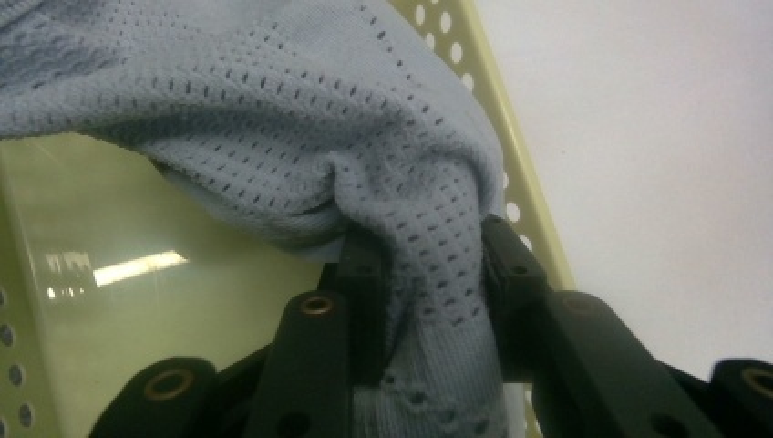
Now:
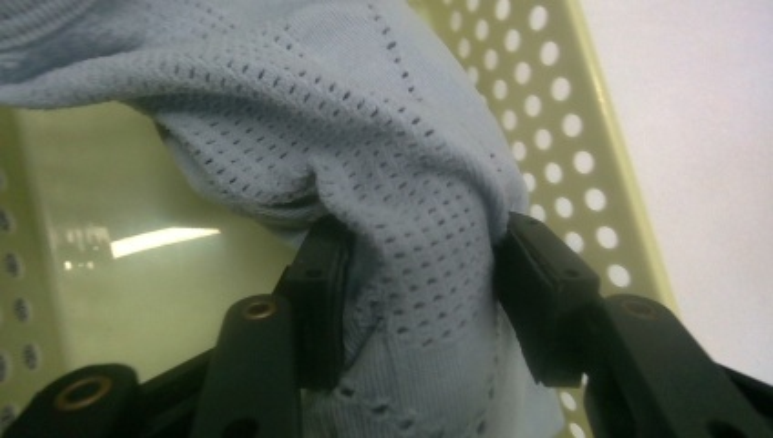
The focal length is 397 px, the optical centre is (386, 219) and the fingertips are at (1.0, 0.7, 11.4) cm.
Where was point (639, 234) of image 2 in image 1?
[548, 241]
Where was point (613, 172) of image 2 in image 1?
[523, 188]
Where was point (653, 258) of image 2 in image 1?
[560, 263]
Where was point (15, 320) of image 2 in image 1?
[11, 384]
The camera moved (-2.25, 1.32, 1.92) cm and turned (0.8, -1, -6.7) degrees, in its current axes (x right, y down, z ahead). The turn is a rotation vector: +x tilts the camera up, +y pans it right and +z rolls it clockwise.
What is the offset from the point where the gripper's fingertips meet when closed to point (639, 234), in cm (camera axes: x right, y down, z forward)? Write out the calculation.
Match in image 1: (548, 241)
Lens distortion: small
Without the rotation = (548, 241) rotated by (-0.8, 1, 6.7) degrees = (552, 266)
Disparity in x = 552 - 639 = -87 px
Pixels from centre = 552 - 386 = 166 px
Depth = (focal length * move right - pixels from centre * move ahead) / disparity = (397 * (-2.25) - 166 * 1.92) / (-87) = (-893.25 - 318.72) / (-87) = -1211.97 / (-87) = 13.9 cm
Right of the camera = (x - centre x) * depth / focal length = (639 - 386) * 13.9 / 397 = 8.9 cm
Down from the camera = (y - centre y) * depth / focal length = (234 - 219) * 13.9 / 397 = 0.5 cm
From the fingertips = (right, down, depth) - fingertips = (8.9, 0.5, 13.9) - (1.0, 0.7, 11.4) = (7.9, -0.2, 2.5) cm
Between the fingers? no
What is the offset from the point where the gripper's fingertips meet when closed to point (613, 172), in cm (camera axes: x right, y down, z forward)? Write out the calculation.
Match in image 1: (523, 188)
Lens distortion: small
Without the rotation = (523, 188) rotated by (-0.8, 1, 6.7) degrees = (533, 210)
Disparity in x = 533 - 613 = -80 px
Pixels from centre = 533 - 386 = 147 px
Depth = (focal length * move right - pixels from centre * move ahead) / disparity = (397 * (-2.25) - 147 * 1.92) / (-80) = (-893.25 - 282.24) / (-80) = -1175.49 / (-80) = 14.7 cm
Right of the camera = (x - centre x) * depth / focal length = (613 - 386) * 14.7 / 397 = 8.4 cm
Down from the camera = (y - centre y) * depth / focal length = (172 - 219) * 14.7 / 397 = -1.7 cm
From the fingertips = (right, down, depth) - fingertips = (8.4, -1.7, 14.7) - (1.0, 0.7, 11.4) = (7.4, -2.4, 3.3) cm
Between the fingers? no
